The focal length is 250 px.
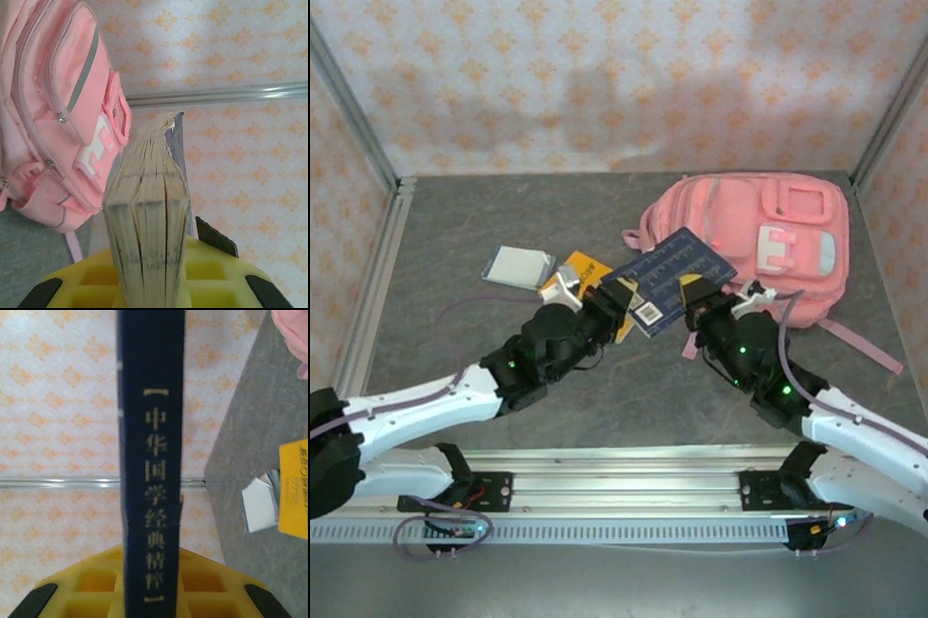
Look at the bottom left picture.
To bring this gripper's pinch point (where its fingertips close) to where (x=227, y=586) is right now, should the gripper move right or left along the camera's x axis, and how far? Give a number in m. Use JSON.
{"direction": "right", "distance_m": 0.020}

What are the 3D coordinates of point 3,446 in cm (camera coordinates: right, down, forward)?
(-47.0, -5.5, 76.8)

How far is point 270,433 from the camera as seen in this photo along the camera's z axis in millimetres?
480

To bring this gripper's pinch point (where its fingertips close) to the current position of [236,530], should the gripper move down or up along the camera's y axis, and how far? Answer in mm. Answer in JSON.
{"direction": "down", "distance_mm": 133}

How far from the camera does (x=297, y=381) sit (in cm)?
40.2

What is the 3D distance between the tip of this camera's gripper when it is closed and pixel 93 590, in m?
0.027

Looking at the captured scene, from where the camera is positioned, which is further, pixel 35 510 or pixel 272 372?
pixel 35 510

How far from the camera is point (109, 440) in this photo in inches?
30.63

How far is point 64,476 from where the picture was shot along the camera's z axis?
0.908m

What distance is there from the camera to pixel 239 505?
0.614 metres

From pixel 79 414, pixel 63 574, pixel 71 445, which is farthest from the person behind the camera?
pixel 71 445

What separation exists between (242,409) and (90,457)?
494 millimetres

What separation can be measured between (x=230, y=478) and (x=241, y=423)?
6.02 inches

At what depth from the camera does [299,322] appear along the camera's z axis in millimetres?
258

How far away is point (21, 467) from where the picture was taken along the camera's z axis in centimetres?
85.0

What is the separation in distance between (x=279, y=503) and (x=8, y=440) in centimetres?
74.3

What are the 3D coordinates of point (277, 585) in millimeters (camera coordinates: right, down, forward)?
(224, 220, 456)

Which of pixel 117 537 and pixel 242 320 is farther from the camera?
pixel 117 537

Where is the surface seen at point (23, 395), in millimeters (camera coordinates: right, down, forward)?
(-331, -174, 628)

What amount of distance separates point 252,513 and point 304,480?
172 millimetres

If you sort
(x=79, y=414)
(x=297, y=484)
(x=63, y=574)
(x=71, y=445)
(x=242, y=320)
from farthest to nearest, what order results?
(x=71, y=445) → (x=79, y=414) → (x=242, y=320) → (x=297, y=484) → (x=63, y=574)

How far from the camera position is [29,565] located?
29.32 inches

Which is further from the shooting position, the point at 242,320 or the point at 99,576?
the point at 242,320

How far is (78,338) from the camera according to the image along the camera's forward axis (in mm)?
524

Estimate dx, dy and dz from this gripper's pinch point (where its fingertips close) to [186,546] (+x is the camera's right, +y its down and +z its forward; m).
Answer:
(0.109, 0.236, 0.730)

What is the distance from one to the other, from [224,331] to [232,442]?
0.872ft

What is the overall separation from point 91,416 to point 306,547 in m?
0.577
